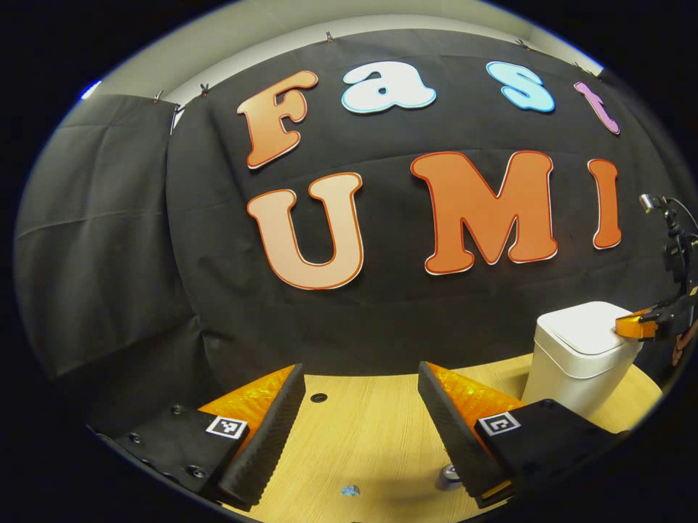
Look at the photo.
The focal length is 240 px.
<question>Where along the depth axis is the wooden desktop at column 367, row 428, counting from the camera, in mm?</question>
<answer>424</answer>
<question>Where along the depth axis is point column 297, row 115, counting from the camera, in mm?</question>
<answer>505</answer>
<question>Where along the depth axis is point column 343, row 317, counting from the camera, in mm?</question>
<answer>622</answer>
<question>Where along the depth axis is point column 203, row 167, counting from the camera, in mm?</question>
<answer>569</answer>
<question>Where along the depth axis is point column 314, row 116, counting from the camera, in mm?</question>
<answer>500</answer>
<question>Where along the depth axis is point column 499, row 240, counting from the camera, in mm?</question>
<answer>473</answer>
